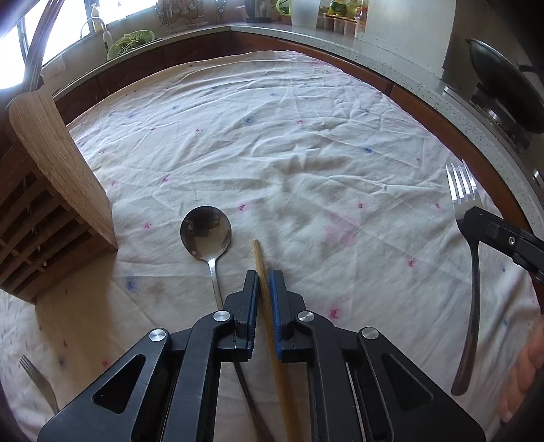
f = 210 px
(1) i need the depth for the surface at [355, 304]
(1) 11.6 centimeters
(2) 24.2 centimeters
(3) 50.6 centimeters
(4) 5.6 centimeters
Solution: (1)
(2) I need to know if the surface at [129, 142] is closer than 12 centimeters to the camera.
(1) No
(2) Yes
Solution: (1)
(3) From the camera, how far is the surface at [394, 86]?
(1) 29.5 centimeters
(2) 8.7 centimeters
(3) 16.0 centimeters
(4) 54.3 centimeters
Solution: (1)
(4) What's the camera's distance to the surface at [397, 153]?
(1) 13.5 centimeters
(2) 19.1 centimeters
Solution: (2)
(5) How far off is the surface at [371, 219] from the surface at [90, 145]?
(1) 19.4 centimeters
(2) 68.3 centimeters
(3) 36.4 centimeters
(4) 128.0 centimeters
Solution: (3)
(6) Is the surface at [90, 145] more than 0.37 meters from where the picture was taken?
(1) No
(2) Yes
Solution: (1)
